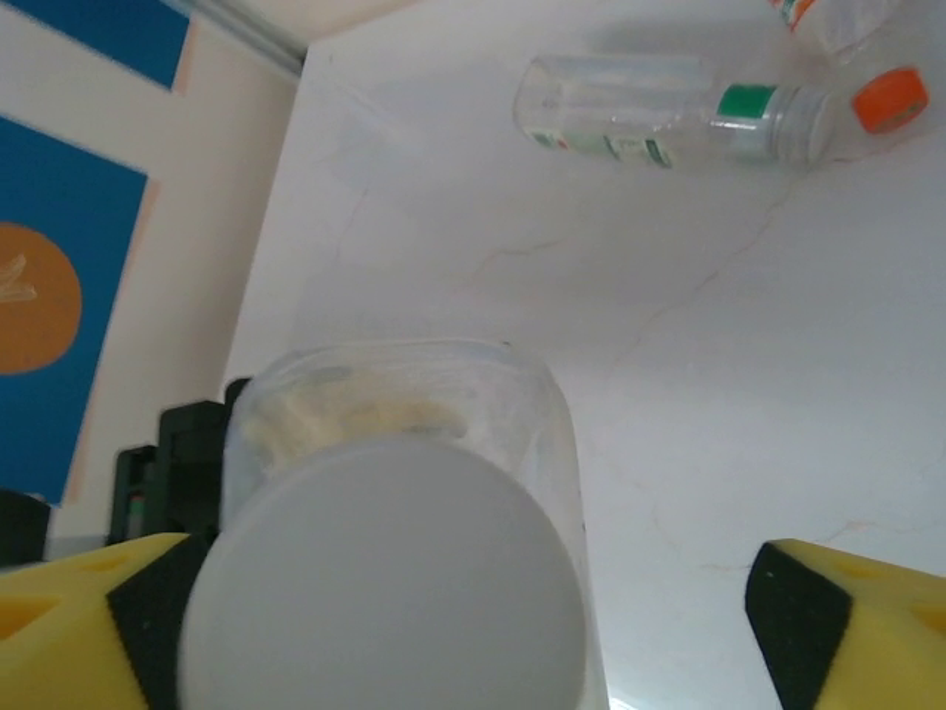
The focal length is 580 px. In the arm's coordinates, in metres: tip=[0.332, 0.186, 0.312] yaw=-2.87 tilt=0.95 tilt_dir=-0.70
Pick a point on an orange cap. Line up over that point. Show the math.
Orange cap: pixel (895, 96)
Spot straight below the gripper: (478, 562)
Offset right in the picture: about 0.076 m
Offset up in the picture: about 0.220 m
Picture right, in the arm's axes = (cos(yaw), sin(yaw)) = (cos(-2.87), sin(-2.87)) = (-0.963, -0.268)
Picture up, in the arm's axes = (-sin(yaw), cos(yaw)) = (0.268, -0.963)
Move = offset right * picture right + offset up * picture up = 0.076 * (-0.963, -0.268) + 0.220 * (0.268, -0.963) = (-0.014, -0.232) m
Target = tip + move = (0.332, 0.186) + (-0.014, -0.232) = (0.318, -0.046) m
Length of the move = sqrt((-0.014)^2 + (-0.232)^2) = 0.232 m
Lined up already (within 0.02 m)? 0.232 >= 0.02, so no
